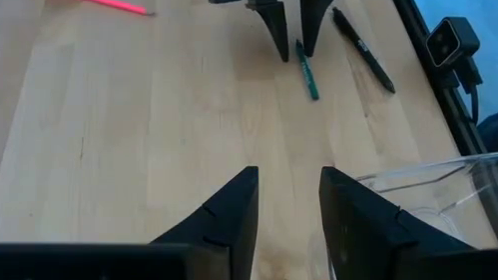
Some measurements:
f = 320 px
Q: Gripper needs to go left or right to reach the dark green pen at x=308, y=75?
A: right
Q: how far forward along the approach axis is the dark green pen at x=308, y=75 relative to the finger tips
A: 28.6 centimeters
